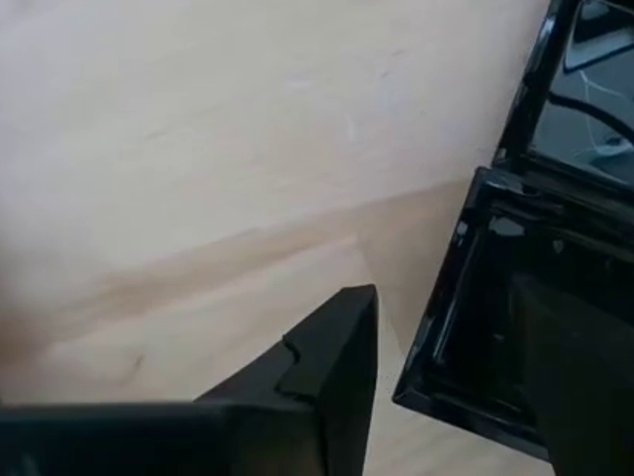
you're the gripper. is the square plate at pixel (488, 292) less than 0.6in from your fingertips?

No.

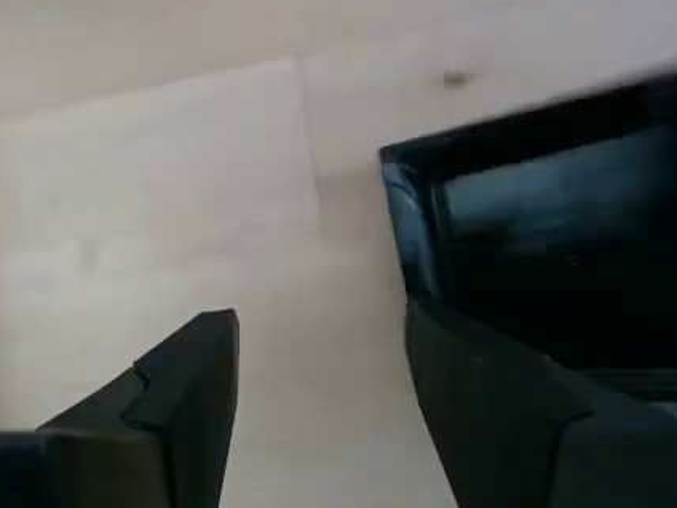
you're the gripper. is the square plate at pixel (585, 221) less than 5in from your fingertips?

Yes.

